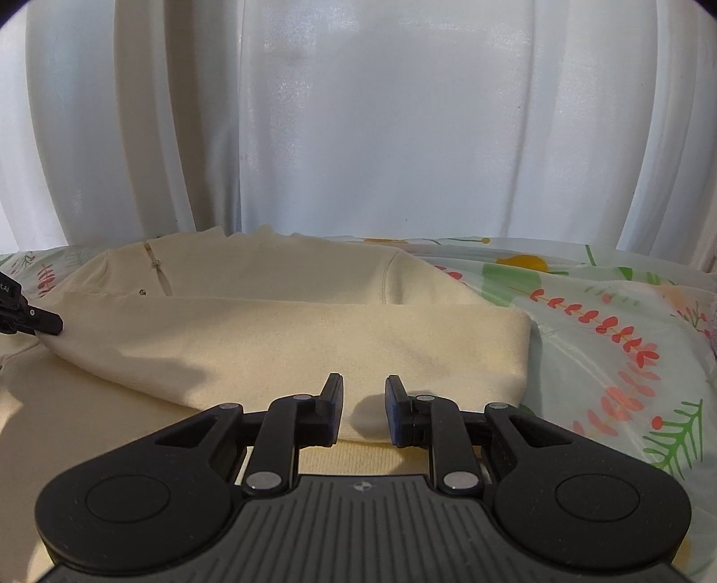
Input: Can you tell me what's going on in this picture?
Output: A cream-coloured garment lies partly folded on a leaf-patterned cloth in front of a pale curtain, with black robot grippers in view.
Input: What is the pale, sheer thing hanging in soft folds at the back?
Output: It's a curtain.
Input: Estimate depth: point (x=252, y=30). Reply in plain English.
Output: Point (x=252, y=30) has a depth from the camera of 25cm.
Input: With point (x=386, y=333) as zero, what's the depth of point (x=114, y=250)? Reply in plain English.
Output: Along the optical axis, point (x=114, y=250) lies beyond point (x=386, y=333) by 9cm.
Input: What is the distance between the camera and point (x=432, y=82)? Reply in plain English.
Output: The distance from the camera to point (x=432, y=82) is 29cm.
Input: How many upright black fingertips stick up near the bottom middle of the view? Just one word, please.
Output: Two
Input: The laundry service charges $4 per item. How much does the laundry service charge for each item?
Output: $4 per item
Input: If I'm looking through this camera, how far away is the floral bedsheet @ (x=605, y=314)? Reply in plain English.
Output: Relative to the camera, the floral bedsheet @ (x=605, y=314) sits at a depth of 23cm.
